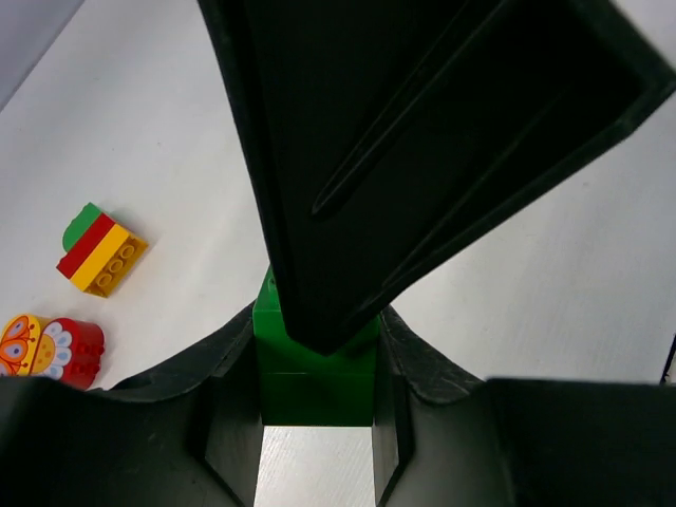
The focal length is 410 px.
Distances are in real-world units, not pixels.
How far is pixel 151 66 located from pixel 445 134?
1.601 ft

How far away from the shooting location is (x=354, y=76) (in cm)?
6.5

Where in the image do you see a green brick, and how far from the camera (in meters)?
[317,364], 0.107 meters

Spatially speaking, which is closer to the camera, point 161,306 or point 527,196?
point 527,196

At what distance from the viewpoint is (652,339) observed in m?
0.30

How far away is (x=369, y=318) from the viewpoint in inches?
3.50

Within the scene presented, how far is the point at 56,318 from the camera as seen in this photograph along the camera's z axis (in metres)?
0.39

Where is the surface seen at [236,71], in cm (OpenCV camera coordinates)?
(-1.4, -2.8, 6.0)

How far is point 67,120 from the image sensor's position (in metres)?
0.45

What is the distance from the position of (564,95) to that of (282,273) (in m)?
0.06

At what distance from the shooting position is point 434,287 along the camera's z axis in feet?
1.10

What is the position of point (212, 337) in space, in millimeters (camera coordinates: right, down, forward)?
(-30, 19, 103)

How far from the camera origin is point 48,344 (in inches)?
13.48

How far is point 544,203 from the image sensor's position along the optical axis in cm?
33.9

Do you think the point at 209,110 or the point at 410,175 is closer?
the point at 410,175

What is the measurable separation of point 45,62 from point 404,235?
0.59 m

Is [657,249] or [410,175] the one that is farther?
[657,249]

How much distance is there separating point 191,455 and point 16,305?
0.44 metres
